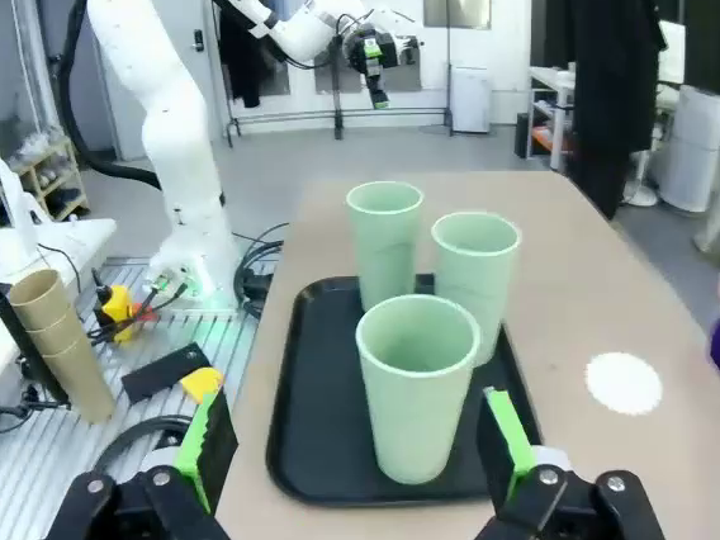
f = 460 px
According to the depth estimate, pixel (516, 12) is 3.5 meters from the camera.
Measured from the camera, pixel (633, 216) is 2.5 meters away.
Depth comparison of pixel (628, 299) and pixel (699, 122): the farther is pixel (699, 122).
